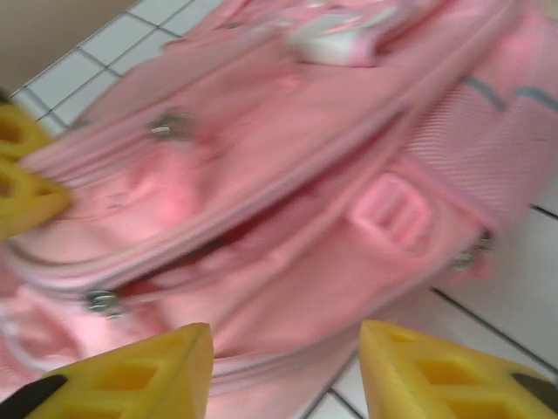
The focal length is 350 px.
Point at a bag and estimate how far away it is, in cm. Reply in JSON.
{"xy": [315, 159], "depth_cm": 14.3}
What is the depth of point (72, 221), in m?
0.140
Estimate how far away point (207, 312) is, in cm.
13.9
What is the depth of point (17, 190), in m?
0.126
